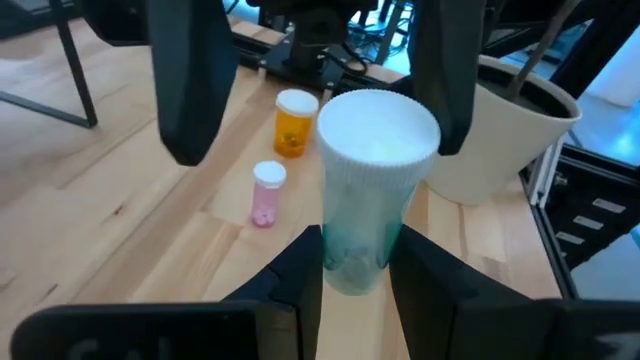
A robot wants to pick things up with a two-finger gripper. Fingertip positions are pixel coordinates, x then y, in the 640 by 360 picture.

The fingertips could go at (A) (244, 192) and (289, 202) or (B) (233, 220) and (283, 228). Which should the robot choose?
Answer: A

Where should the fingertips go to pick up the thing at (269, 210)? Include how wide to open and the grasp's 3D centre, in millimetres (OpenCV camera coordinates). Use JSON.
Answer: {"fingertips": [[239, 192], [293, 200]], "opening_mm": 47, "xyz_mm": [-49, 12, 285]}

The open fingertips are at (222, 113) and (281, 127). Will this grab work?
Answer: No

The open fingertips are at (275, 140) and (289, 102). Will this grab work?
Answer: Yes

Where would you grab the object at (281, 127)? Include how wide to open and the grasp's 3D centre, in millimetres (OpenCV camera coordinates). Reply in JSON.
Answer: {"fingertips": [[265, 116], [322, 128]], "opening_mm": 66, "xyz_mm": [-33, -69, 369]}

